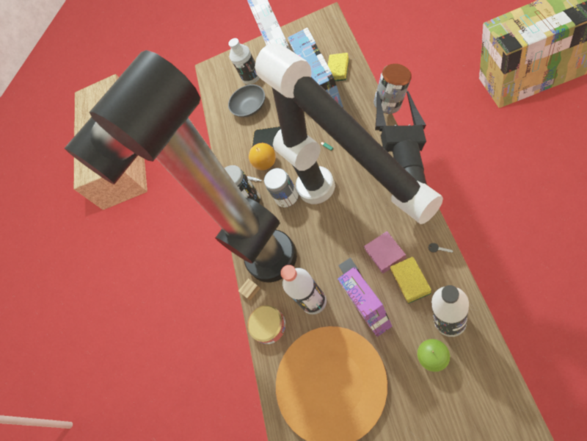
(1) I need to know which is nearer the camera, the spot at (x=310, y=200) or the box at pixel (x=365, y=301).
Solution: Between the spot at (x=310, y=200) and the box at pixel (x=365, y=301), the lens is nearest to the box at pixel (x=365, y=301).
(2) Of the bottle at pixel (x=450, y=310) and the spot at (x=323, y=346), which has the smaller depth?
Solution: Depth-wise, of the bottle at pixel (x=450, y=310) and the spot at (x=323, y=346), the nearer is the bottle at pixel (x=450, y=310).
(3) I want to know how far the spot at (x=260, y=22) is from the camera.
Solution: Judging by eye, the spot at (x=260, y=22) is 128.9 centimeters from the camera.
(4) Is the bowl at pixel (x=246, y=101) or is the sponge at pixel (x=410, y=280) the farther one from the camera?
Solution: Checking the bowl at pixel (x=246, y=101) against the sponge at pixel (x=410, y=280), the farther from the camera turns out to be the bowl.
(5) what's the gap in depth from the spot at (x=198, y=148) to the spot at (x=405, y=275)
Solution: From the camera, the spot at (x=405, y=275) is more distant than the spot at (x=198, y=148) by 31.0 centimeters.
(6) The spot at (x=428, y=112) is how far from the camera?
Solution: The camera sees the spot at (x=428, y=112) at a depth of 229.6 centimeters.
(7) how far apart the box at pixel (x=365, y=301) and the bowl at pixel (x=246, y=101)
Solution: distance from the box at pixel (x=365, y=301) to the bowl at pixel (x=246, y=101) is roughly 82.6 centimeters
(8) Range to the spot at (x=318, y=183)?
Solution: Measured from the camera, the spot at (x=318, y=183) is 114.6 centimeters away.
